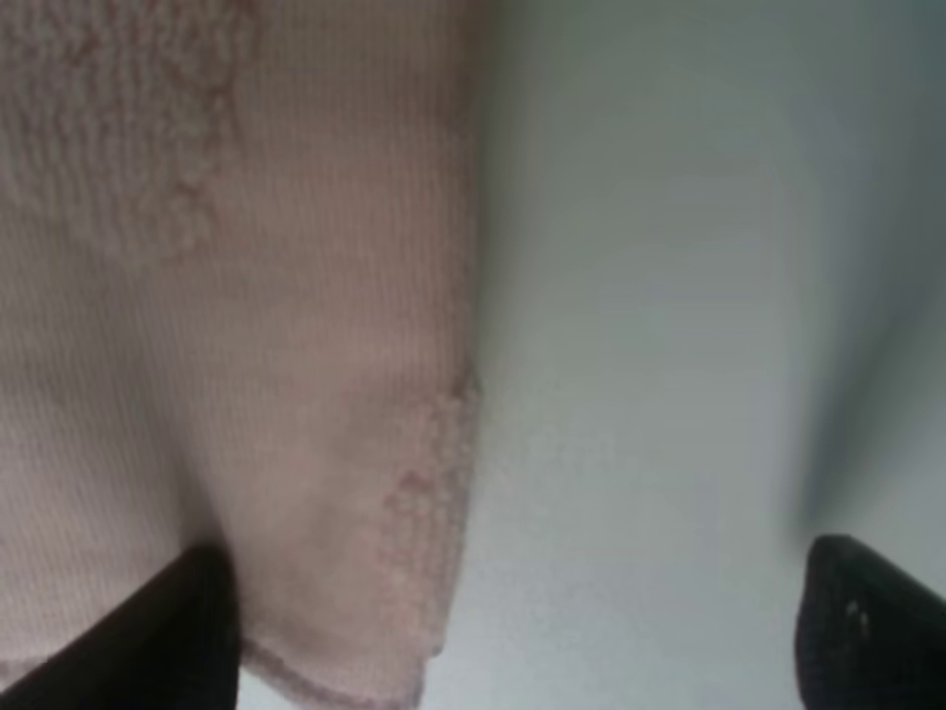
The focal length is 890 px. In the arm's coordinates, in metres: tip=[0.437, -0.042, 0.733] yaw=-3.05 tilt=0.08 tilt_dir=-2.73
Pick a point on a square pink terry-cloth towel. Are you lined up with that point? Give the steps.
Square pink terry-cloth towel: pixel (238, 185)
Where the gripper would land: (505, 580)
Offset right in the picture ≈ -0.028 m
Offset up in the picture ≈ 0.057 m
Picture right, in the arm's axes = (cos(yaw), sin(yaw)) = (cos(-3.05), sin(-3.05)) = (-0.996, -0.091)
Picture up, in the arm's axes = (-sin(yaw), cos(yaw)) = (0.091, -0.996)
Move = offset right * picture right + offset up * picture up = -0.028 * (-0.996, -0.091) + 0.057 * (0.091, -0.996) = (0.033, -0.054) m
Goal = tip + move = (0.437, -0.042) + (0.033, -0.054) = (0.470, -0.096) m
Distance to move = sqrt(0.033^2 + (-0.054)^2) = 0.063 m
Lined up (within 0.02 m)? 0.063 >= 0.02, so no
